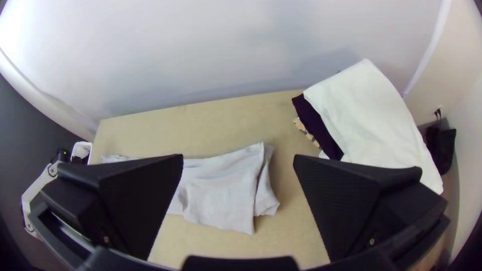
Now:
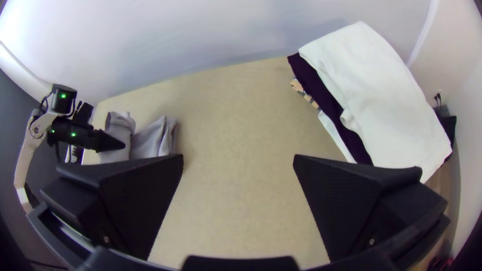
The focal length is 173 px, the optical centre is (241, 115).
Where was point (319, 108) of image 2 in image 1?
[320, 148]
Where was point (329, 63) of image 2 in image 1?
[332, 109]
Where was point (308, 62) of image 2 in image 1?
[311, 106]
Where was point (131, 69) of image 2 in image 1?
[132, 89]
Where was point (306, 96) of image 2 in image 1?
[308, 135]
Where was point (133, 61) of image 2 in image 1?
[135, 82]
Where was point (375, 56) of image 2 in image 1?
[378, 101]
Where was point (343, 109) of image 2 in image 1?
[343, 153]
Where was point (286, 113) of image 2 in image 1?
[288, 150]
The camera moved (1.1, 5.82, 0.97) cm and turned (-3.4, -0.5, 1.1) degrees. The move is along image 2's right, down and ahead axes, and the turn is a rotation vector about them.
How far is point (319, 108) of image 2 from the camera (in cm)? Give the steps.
Same point in image 1: (320, 148)
Lens distortion: too large to triangulate
Estimated depth ≈ 33.2 cm
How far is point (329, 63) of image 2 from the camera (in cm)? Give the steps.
Same point in image 1: (332, 109)
Lens distortion: too large to triangulate
Estimated depth ≈ 25.4 cm
